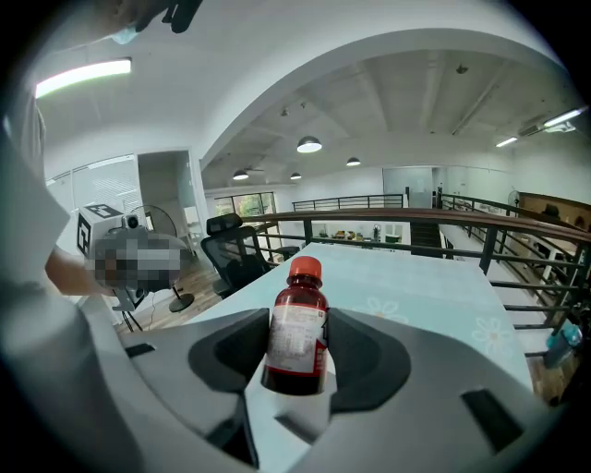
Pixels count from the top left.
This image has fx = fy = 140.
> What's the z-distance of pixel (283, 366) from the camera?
71 mm
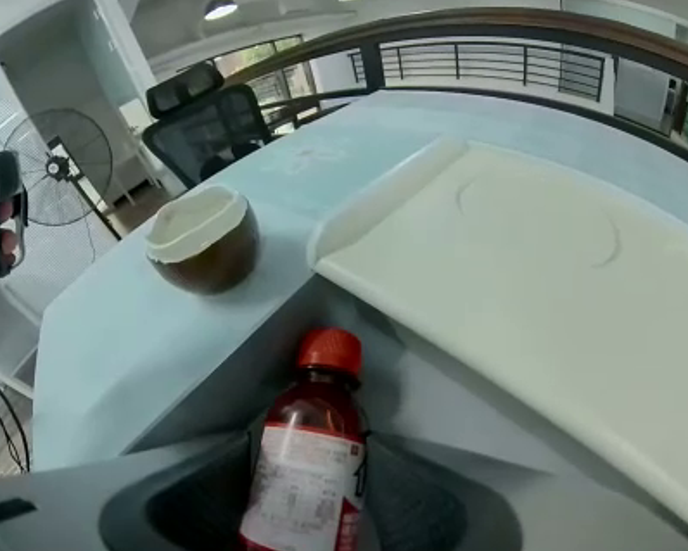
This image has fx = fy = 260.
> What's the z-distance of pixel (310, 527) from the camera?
62 mm
